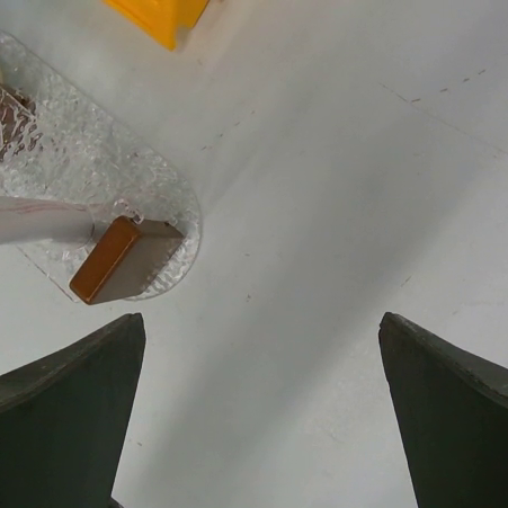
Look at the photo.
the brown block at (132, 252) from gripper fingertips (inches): 5.9
